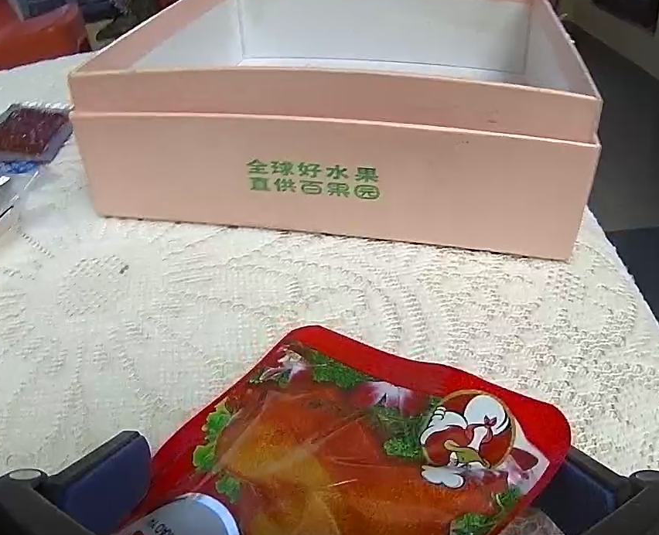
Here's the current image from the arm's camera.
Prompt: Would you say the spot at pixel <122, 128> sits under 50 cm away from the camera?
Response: yep

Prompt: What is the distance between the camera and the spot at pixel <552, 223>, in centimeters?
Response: Close to 19.8 cm.

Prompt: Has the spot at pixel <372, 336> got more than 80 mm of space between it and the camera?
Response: yep

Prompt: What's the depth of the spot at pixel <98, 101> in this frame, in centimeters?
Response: It's 20.5 cm away.

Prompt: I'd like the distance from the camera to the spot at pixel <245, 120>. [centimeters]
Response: Somewhere near 19.7 cm.

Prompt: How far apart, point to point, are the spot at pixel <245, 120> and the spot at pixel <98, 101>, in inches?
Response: Roughly 2.4 in in a straight line.

